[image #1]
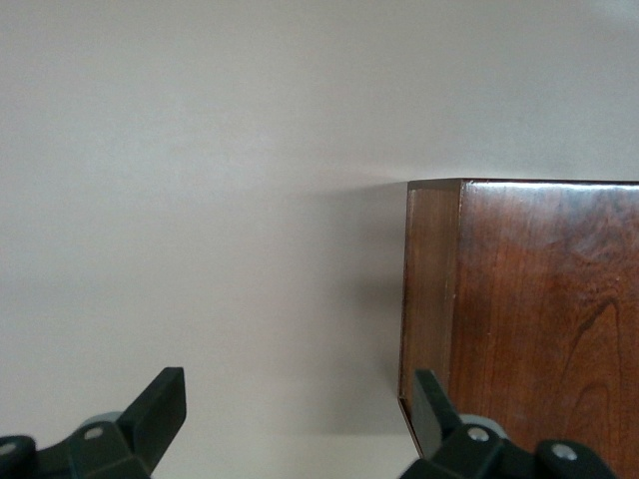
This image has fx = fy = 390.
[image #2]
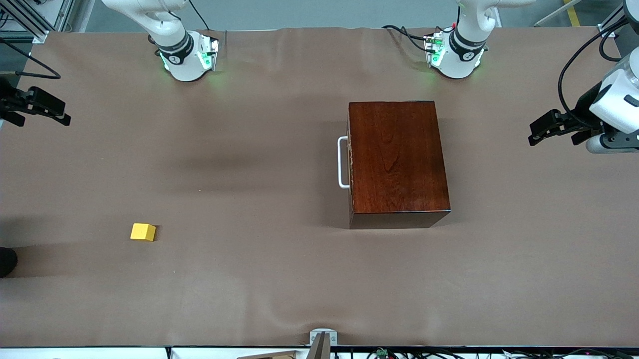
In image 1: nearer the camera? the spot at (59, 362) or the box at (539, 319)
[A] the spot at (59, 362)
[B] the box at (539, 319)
[B] the box at (539, 319)

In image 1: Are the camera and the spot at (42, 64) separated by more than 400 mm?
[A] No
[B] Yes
[B] Yes

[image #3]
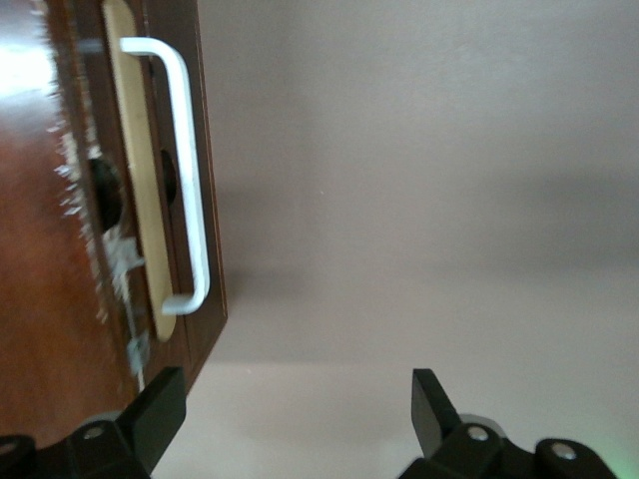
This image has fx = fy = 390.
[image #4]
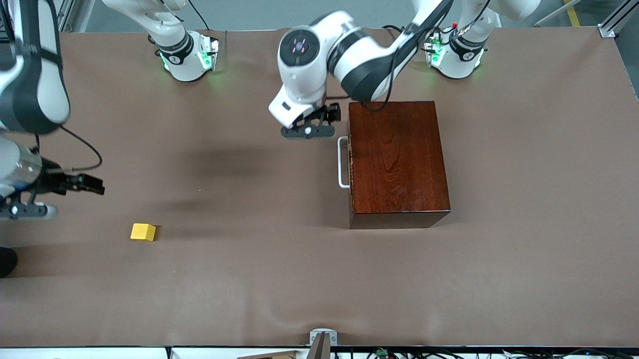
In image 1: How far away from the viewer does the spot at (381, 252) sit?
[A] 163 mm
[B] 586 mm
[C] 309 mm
[B] 586 mm

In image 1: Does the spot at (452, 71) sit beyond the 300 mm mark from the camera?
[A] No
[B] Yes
[B] Yes

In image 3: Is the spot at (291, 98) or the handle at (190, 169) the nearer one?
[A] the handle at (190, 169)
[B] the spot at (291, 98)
[A] the handle at (190, 169)

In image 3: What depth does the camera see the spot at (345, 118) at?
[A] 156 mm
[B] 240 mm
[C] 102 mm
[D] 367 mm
[D] 367 mm

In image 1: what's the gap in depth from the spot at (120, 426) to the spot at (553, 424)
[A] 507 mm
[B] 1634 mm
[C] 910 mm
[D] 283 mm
[D] 283 mm

